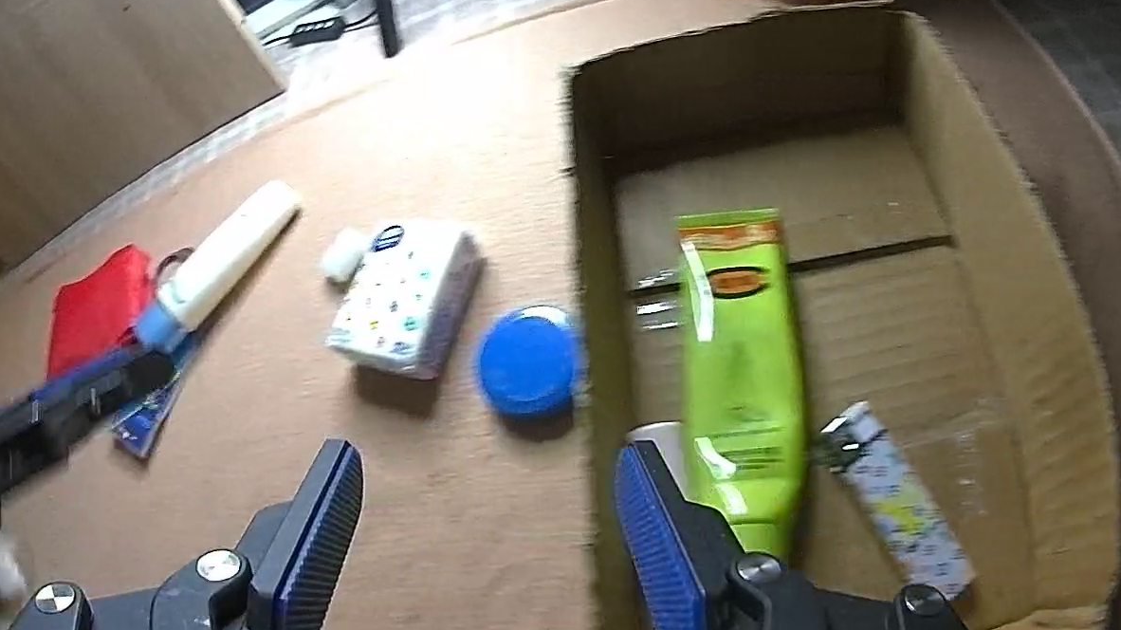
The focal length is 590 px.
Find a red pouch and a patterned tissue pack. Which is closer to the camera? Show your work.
Red pouch: pixel (96, 300), depth ≈ 38.6 cm
Patterned tissue pack: pixel (404, 298), depth ≈ 27.1 cm
Comparison: 27.1 < 38.6
Answer: patterned tissue pack
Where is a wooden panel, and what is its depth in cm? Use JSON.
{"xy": [39, 23], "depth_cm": 38.7}
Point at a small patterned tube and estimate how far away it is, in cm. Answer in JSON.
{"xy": [907, 513], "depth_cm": 15.3}
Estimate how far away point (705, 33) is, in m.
0.223
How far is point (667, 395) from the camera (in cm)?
22.6
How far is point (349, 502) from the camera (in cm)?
10.4
